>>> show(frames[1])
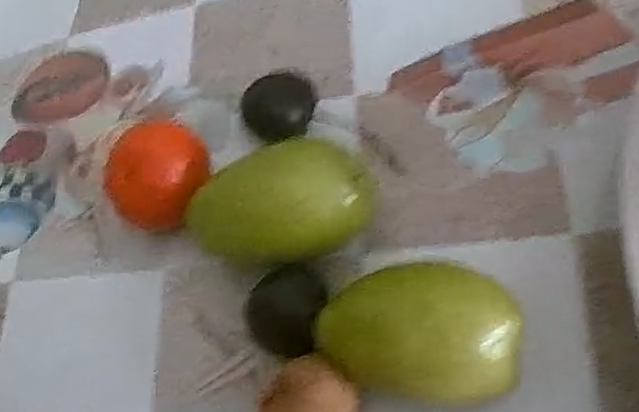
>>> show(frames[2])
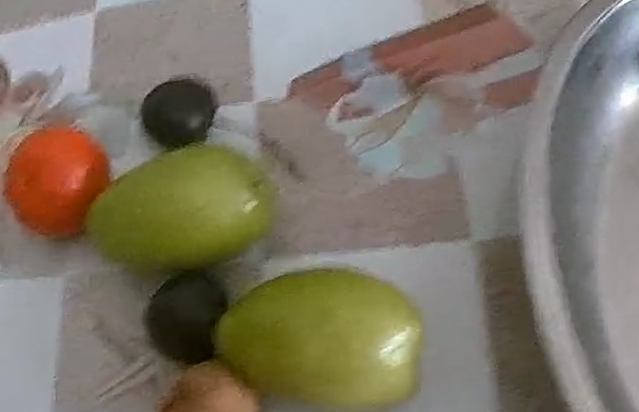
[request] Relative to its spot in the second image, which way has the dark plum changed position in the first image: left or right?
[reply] right
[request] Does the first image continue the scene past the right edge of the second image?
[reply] no
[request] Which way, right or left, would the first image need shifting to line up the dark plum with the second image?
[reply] left
